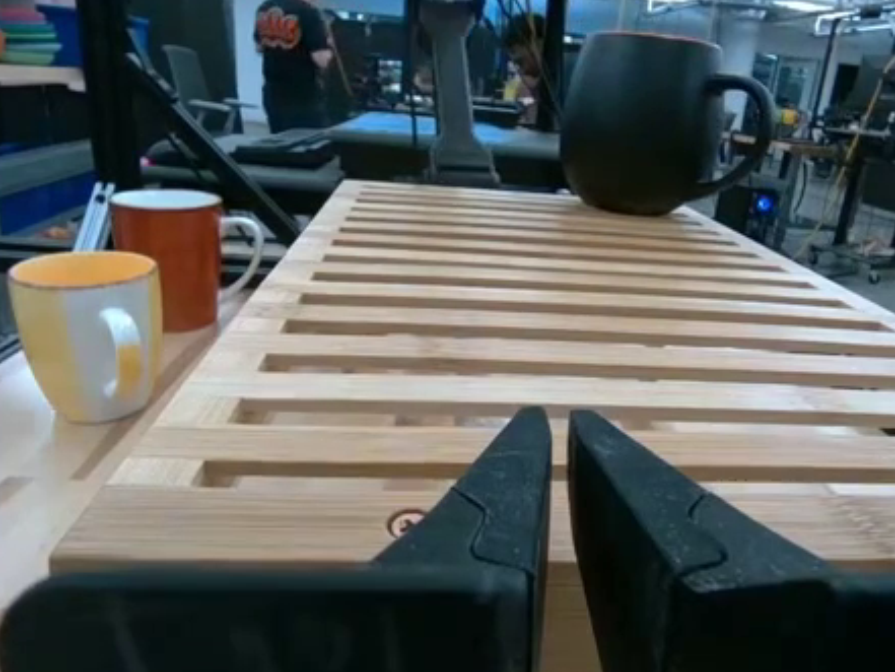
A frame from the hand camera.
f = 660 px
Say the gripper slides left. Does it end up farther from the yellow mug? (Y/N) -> N.
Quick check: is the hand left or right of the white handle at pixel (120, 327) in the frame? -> right
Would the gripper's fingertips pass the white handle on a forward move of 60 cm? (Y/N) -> Y.
